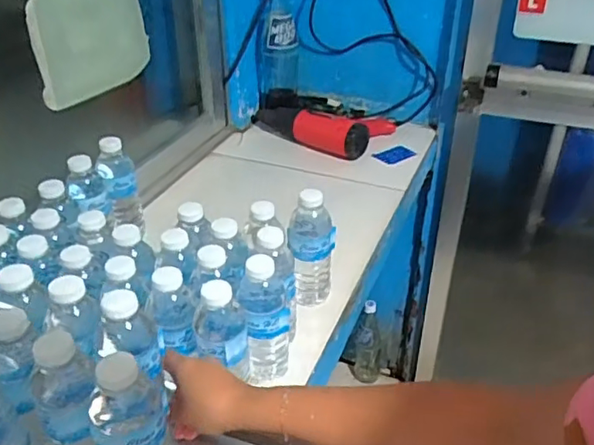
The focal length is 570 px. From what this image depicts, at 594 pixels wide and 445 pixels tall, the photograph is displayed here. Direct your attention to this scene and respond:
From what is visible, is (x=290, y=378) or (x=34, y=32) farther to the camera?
(x=34, y=32)

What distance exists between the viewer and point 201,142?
4.061 feet

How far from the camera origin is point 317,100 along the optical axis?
4.460ft

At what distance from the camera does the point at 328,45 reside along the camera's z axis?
130.9 centimetres

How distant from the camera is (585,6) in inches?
40.02

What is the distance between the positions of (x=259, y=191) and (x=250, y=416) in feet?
2.183

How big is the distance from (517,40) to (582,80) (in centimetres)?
15.3

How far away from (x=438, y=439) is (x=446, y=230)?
3.825 feet

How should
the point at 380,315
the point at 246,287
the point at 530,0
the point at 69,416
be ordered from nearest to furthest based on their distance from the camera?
the point at 69,416 → the point at 246,287 → the point at 530,0 → the point at 380,315

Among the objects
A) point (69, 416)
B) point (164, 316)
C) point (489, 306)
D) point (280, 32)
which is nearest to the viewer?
point (69, 416)

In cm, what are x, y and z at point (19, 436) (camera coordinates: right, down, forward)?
(-22.6, 17.5, 46.2)

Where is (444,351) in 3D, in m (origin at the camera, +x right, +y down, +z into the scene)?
(0.548, 0.478, 2.078)

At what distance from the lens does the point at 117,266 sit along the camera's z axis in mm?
610

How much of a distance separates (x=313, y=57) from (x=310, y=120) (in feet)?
0.734

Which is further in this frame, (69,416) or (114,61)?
(114,61)

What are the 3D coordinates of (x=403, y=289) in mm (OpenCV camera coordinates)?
(295, 185, 1557)

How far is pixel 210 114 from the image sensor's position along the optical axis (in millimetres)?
1229

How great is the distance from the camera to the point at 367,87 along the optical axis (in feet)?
4.280

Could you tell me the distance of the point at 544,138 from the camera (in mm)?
1830

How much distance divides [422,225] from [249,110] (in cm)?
52.4

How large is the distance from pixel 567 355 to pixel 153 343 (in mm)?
1995

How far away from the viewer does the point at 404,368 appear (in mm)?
1681

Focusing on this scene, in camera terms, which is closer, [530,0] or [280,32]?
[530,0]
